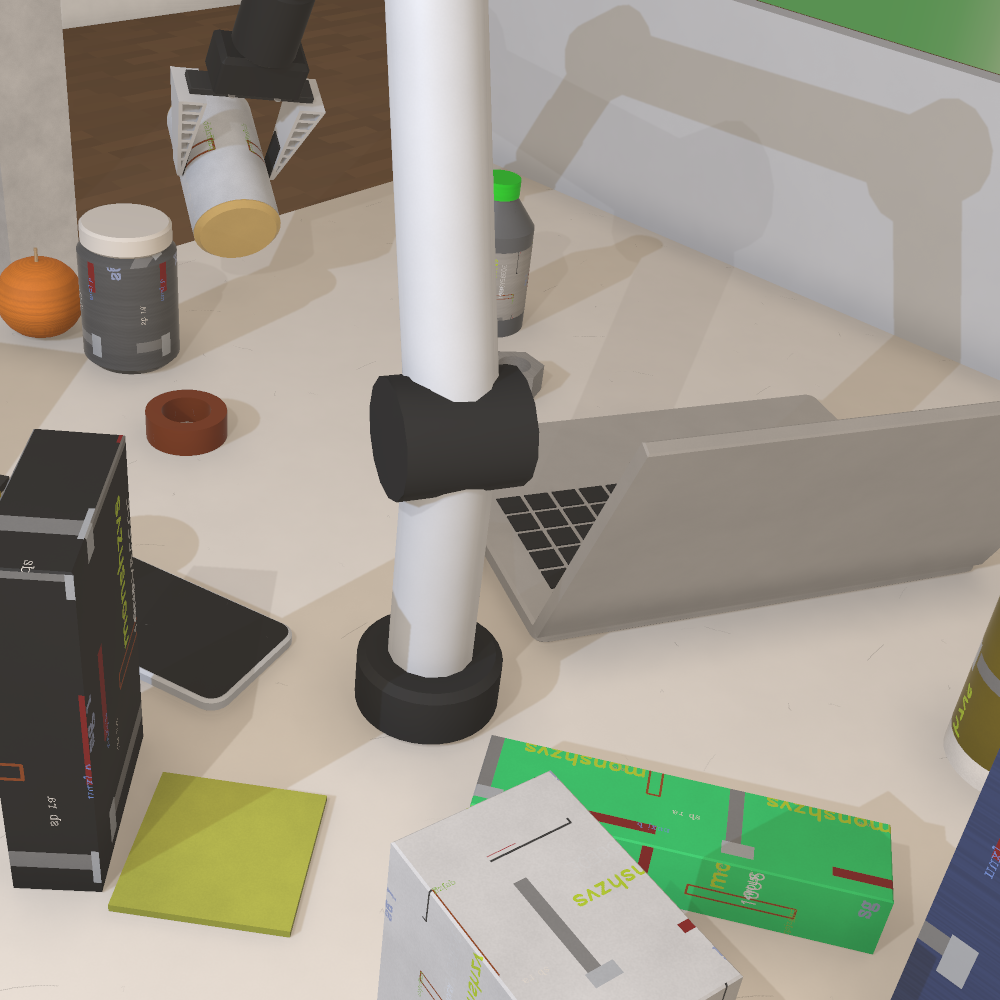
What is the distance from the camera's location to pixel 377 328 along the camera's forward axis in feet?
3.470

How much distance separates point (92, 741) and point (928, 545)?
496 millimetres

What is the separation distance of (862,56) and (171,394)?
23.54 inches

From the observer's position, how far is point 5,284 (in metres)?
0.958

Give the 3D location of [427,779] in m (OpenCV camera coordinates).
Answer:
(-0.036, 0.138, 0.675)

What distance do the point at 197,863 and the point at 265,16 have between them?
1.868 feet

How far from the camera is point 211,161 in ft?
3.346

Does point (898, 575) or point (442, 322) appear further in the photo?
point (898, 575)

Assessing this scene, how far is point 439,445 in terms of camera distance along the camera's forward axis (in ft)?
1.956

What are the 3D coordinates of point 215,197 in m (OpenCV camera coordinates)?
(-0.210, -0.223, 1.006)

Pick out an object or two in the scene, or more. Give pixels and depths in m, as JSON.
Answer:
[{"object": "laptop", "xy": [740, 510], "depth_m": 0.686}, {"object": "box", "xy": [725, 845], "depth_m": 0.611}]

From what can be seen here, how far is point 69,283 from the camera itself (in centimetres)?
96.9

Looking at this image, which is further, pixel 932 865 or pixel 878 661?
pixel 878 661

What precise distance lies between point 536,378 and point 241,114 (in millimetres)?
316

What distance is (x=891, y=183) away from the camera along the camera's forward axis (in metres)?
1.095

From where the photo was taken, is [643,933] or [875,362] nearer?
[643,933]

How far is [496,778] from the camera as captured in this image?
630 millimetres

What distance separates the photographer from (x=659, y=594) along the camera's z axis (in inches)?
29.76
